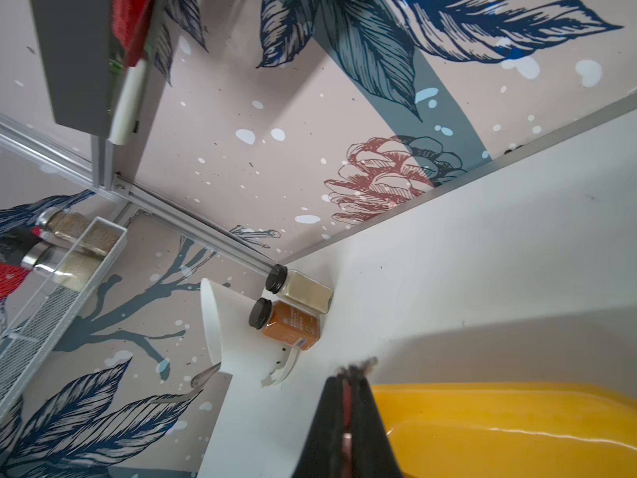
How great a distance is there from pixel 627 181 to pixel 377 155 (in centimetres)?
27.6

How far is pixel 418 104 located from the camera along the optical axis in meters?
0.33

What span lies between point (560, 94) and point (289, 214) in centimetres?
46.9

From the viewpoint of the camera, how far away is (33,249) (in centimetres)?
49.1

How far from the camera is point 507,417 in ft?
0.61

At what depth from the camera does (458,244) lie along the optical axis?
304 millimetres

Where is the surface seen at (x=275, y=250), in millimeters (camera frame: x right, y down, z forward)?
(-111, 29, 727)

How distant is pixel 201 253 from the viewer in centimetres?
71.7

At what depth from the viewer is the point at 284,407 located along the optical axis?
0.42 metres

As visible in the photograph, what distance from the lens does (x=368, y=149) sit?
1.328ft

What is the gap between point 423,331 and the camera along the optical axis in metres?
0.29

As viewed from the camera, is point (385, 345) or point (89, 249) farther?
point (89, 249)

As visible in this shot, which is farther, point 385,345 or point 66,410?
point 66,410

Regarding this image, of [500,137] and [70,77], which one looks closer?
[70,77]

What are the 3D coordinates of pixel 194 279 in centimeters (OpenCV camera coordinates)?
(-30.2, 9.2, 69.2)

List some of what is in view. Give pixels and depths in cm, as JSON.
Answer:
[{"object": "yellow-orange storage box", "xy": [539, 426], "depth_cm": 17.3}]

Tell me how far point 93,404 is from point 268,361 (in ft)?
1.24

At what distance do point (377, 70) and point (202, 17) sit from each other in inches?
8.62
